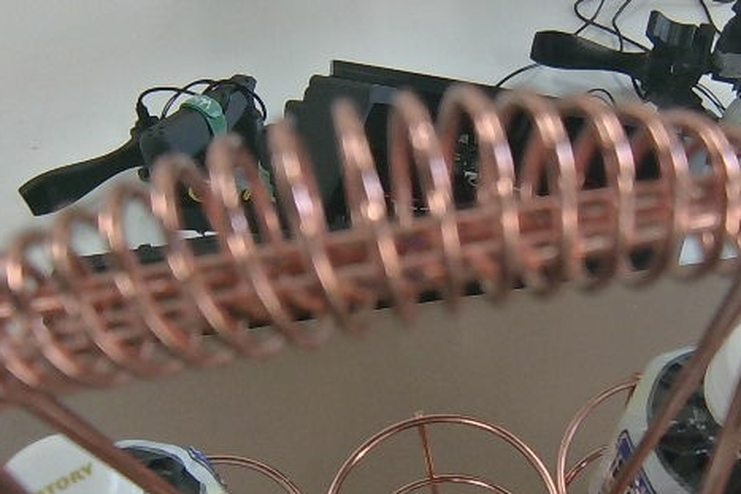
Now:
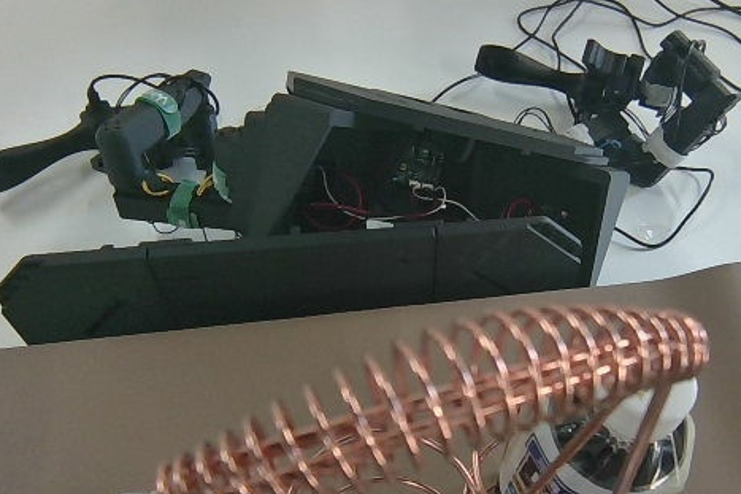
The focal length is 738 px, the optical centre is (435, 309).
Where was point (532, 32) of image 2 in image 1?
[590, 18]
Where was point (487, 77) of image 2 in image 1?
[545, 65]
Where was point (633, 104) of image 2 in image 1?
[706, 78]
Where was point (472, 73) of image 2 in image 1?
[528, 63]
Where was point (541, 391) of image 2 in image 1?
moved
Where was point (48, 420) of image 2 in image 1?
hidden
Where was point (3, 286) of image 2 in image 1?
hidden
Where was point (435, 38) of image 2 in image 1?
[488, 33]
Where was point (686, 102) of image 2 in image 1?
out of view
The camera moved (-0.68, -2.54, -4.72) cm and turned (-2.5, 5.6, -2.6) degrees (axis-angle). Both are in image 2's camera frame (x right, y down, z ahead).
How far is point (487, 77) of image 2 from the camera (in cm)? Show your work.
Match in image 1: (545, 65)
Lens distortion: small
Without the rotation = (545, 65) rotated by (2.5, -5.6, 2.6) degrees = (485, 35)
Disparity in y = 35 - 77 = -42 px
Pixels from centre = 35 - 309 = -274 px
Depth = (focal length * move down - pixels from centre * move ahead) / disparity = (738 * (-2.54) - (-274) * (-4.72)) / (-42) = (-1874.52 - 1293.28) / (-42) = -3167.8 / (-42) = 75.4 cm
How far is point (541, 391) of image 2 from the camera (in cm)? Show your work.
Match in image 1: it moved, so can't triangulate
Depth by eye ~ 15.7 cm
